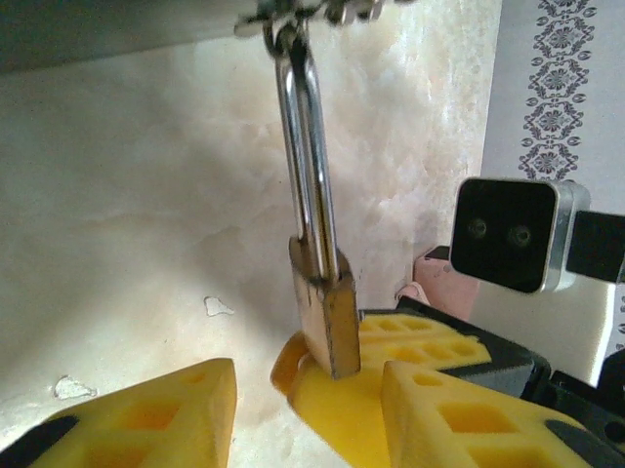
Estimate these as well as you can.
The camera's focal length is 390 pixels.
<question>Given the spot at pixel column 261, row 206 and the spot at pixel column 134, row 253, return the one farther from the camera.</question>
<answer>The spot at pixel column 261, row 206</answer>
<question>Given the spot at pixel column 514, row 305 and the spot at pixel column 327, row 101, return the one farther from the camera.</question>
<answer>The spot at pixel column 327, row 101</answer>
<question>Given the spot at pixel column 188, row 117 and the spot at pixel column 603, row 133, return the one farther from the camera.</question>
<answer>The spot at pixel column 603, row 133</answer>
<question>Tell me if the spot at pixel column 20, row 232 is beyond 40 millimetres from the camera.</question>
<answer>Yes</answer>
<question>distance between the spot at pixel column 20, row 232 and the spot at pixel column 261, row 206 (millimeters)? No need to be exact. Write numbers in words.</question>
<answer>Eighty-five millimetres</answer>
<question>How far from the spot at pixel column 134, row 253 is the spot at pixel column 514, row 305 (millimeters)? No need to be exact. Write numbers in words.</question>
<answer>One hundred forty-four millimetres</answer>
